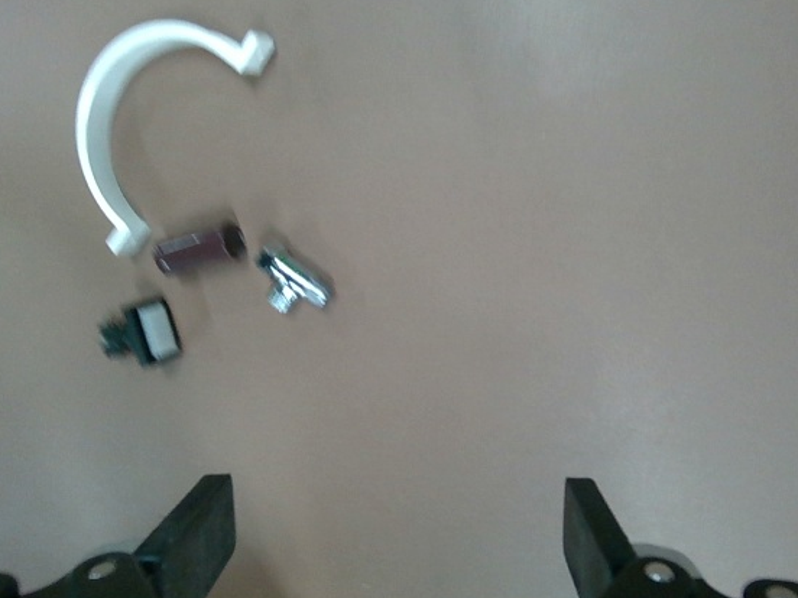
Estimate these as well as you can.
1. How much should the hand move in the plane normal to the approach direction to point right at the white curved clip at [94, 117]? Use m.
Left 0.247 m and up 0.174 m.
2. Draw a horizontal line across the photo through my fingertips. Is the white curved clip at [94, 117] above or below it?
Above.
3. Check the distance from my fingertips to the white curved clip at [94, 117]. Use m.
Roughly 0.406 m.
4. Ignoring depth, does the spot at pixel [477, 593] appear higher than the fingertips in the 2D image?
No.
